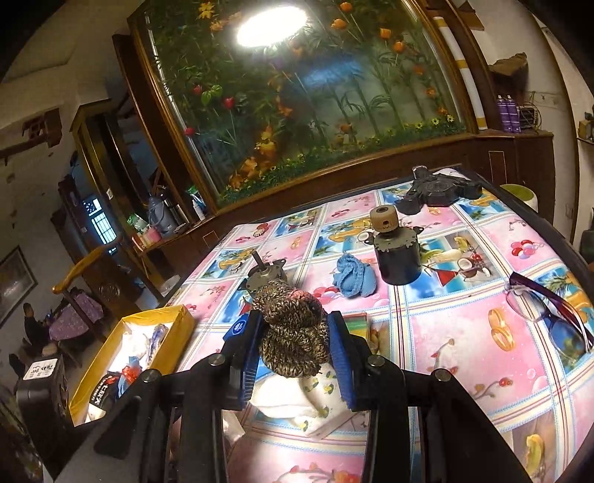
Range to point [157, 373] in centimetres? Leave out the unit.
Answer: 6.3
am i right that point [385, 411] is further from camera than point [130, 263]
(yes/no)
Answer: No.
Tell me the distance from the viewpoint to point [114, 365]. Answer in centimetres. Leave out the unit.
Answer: 33.3
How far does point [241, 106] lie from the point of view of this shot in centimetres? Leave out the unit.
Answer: 116.9
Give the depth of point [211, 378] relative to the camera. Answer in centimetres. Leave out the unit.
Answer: 6.5
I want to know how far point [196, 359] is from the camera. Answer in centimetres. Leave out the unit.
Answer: 30.0
